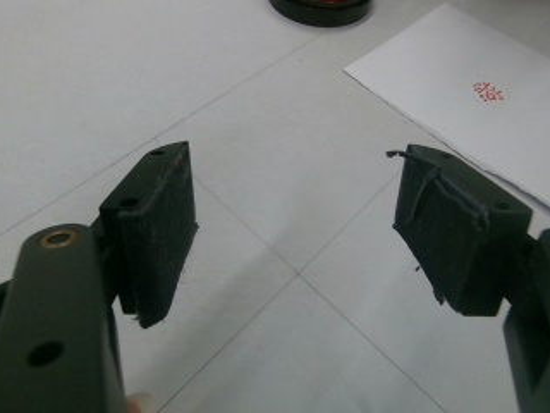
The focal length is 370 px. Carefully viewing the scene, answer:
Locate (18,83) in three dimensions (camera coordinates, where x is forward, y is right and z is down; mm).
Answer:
(187, -130, -62)

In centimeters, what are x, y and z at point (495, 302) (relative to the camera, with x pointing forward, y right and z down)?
(7.8, 4.6, 2.0)

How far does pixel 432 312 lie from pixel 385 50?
15.4cm

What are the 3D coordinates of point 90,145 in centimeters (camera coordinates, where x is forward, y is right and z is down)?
(17.0, -8.5, -2.8)

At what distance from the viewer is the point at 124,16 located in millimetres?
220

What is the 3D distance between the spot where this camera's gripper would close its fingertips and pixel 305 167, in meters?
0.067

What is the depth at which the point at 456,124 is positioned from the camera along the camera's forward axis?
0.193 metres

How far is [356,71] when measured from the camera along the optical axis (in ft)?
0.685

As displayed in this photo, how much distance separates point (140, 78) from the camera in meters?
0.195

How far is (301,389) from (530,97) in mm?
199

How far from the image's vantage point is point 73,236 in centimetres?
7.2

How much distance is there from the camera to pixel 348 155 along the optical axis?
0.178 metres

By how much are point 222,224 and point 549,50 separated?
0.232 metres

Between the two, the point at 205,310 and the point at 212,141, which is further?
the point at 212,141

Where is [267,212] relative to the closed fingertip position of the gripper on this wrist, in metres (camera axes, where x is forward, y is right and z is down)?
(0.051, -0.007, 0.007)

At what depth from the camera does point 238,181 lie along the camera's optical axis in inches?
6.53

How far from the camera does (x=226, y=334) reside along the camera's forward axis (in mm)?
132

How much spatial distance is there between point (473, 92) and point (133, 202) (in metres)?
0.200

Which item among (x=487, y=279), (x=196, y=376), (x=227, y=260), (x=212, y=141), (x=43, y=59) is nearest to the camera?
(x=487, y=279)

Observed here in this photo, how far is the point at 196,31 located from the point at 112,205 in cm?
17.7

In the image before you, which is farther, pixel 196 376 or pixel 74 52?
pixel 74 52

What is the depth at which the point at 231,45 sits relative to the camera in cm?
21.3

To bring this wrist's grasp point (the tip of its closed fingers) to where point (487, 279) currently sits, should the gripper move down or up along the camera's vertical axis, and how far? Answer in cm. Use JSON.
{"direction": "down", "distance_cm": 1.9}

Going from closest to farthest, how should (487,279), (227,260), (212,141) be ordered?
1. (487,279)
2. (227,260)
3. (212,141)

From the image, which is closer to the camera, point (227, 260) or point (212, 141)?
point (227, 260)

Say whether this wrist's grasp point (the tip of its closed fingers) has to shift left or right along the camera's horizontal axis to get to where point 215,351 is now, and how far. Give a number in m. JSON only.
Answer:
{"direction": "left", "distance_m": 0.024}

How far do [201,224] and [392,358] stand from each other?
0.088 m
